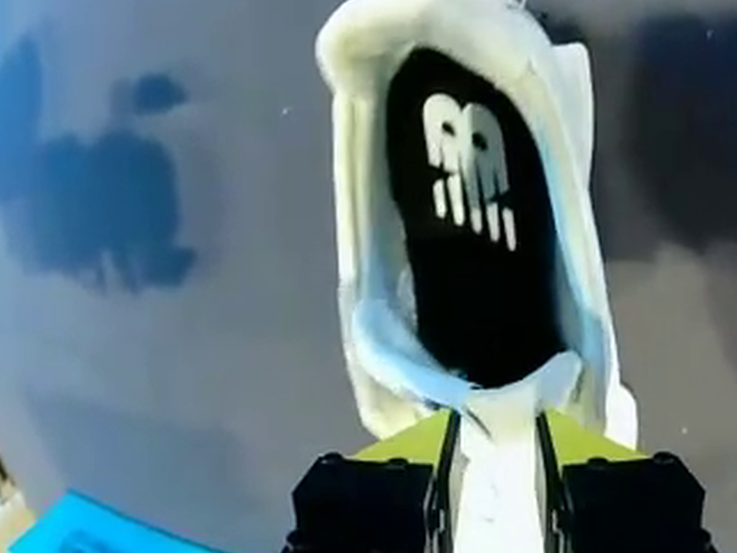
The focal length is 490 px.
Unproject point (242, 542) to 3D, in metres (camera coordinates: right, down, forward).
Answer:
(-0.123, 0.229, 0.372)

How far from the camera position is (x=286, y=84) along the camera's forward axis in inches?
9.26

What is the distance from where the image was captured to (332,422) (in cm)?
28.5

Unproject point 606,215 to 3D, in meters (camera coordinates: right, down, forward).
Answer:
(0.104, -0.026, 0.195)

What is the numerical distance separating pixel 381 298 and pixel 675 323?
144 mm

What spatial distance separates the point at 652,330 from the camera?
201 millimetres

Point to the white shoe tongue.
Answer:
(500,503)

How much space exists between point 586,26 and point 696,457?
0.763 ft

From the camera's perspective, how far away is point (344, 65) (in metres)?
0.111

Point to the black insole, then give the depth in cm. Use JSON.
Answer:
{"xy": [464, 217], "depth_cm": 18.1}

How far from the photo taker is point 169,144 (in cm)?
27.5

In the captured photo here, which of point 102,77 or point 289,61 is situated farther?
point 102,77

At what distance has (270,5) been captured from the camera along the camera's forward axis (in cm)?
22.7

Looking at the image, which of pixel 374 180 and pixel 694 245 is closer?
pixel 374 180

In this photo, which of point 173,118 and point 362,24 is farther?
point 173,118

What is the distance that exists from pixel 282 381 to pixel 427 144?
17.7 cm

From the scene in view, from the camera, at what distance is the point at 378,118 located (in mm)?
147

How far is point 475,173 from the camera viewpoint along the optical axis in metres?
0.174

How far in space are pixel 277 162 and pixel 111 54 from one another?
0.165 m
